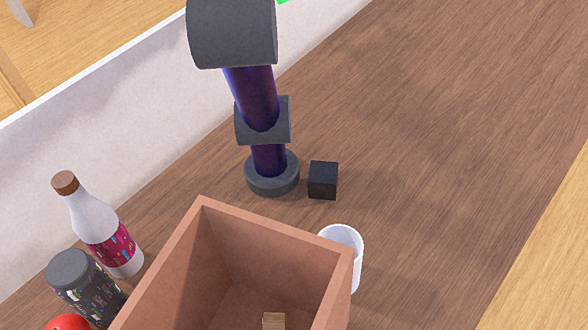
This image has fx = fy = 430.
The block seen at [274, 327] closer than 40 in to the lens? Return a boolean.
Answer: true
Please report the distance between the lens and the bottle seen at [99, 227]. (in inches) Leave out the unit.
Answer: 23.6
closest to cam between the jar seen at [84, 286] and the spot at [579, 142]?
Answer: jar seen at [84, 286]
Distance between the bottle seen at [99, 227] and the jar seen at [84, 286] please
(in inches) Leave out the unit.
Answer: 3.2
